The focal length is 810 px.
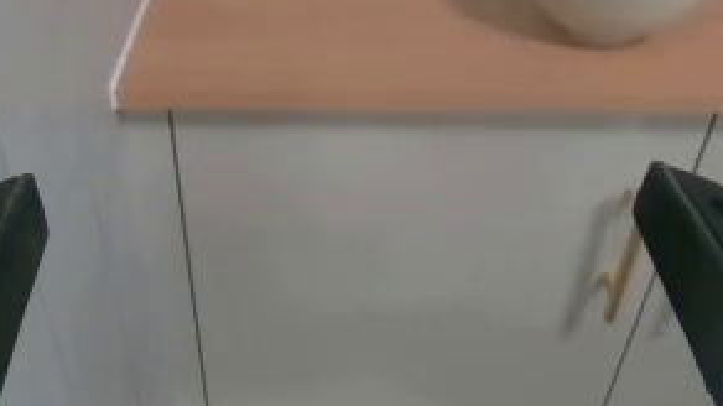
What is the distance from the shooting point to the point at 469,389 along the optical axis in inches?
30.31

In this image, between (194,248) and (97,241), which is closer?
(97,241)

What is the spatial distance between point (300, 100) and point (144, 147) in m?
0.119

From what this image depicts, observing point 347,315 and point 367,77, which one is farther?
point 347,315

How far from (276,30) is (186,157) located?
11.5cm

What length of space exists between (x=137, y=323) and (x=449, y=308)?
0.263m

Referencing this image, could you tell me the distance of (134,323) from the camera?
1.906 ft

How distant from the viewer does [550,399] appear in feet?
2.592

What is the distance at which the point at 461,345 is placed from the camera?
0.729 m

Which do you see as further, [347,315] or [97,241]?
[347,315]

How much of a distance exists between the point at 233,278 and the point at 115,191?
0.502ft

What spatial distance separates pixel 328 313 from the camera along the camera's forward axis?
2.251 ft

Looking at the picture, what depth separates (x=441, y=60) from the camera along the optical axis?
1.873ft

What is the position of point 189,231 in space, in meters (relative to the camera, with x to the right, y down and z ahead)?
(-0.135, 0.022, 0.611)

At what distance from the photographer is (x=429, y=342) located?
28.47 inches

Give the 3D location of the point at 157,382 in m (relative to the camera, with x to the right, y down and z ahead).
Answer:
(-0.176, 0.153, 0.668)

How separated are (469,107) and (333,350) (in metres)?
0.277

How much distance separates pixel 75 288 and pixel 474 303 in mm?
359

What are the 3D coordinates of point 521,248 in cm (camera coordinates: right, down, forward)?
(12.4, 3.7, 65.6)

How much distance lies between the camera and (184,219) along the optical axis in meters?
0.603

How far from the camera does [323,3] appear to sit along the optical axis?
64.1cm
